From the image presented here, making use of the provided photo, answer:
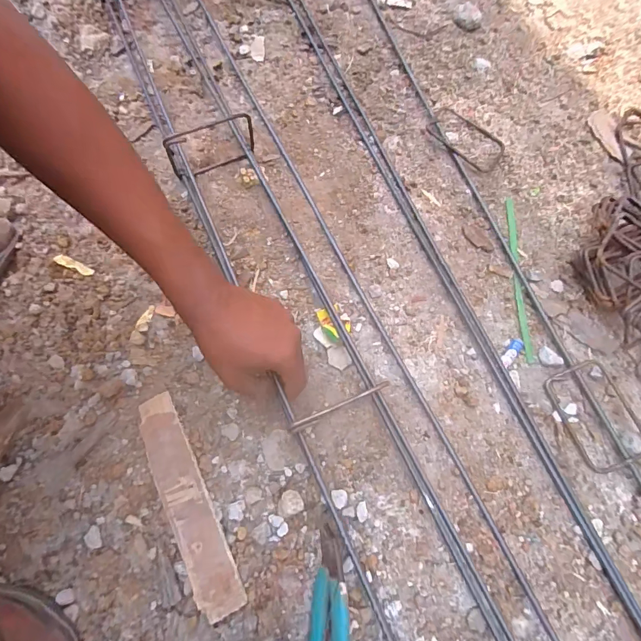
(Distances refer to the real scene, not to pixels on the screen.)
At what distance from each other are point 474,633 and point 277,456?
265 millimetres

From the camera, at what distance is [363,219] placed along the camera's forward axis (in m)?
0.542

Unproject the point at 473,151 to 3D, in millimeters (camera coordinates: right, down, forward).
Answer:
(226, -250, 582)

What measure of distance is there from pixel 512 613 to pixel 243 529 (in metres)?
0.288

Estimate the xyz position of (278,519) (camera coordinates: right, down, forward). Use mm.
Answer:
(-45, 214, 425)

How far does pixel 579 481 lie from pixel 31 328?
67.0cm

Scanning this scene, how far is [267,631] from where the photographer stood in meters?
0.387

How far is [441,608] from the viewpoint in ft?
1.323

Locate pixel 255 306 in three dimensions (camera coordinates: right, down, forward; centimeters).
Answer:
(-6.0, -1.3, 36.3)

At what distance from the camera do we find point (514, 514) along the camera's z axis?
426mm

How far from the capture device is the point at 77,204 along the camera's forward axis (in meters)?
0.299

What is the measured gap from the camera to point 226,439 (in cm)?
44.9

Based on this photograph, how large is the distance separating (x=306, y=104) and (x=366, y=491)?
0.553 m

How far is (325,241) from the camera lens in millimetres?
531

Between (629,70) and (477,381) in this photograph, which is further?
(629,70)

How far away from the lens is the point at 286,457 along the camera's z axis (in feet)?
1.465

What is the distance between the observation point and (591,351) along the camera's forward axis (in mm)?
489

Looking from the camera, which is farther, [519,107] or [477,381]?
[519,107]

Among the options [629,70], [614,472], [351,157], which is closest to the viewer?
[614,472]

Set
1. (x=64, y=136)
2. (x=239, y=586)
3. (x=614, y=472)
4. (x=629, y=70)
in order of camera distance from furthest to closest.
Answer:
(x=629, y=70), (x=614, y=472), (x=239, y=586), (x=64, y=136)

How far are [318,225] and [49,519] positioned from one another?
1.508ft

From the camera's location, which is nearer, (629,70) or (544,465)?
(544,465)

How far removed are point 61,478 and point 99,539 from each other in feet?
0.264
